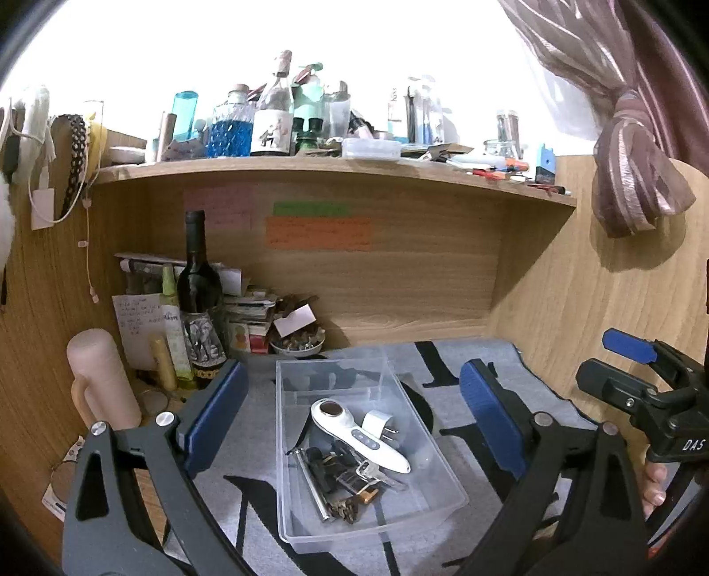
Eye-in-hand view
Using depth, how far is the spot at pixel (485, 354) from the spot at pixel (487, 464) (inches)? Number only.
11.3
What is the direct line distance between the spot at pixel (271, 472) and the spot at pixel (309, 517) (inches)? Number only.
3.0
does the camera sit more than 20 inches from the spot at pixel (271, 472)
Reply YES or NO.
NO
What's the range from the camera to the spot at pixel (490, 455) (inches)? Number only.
11.2
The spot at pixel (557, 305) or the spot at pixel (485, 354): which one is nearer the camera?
spot at pixel (557, 305)
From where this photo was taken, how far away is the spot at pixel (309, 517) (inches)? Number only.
8.0
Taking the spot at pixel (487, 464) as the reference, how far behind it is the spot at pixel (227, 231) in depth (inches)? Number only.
8.2
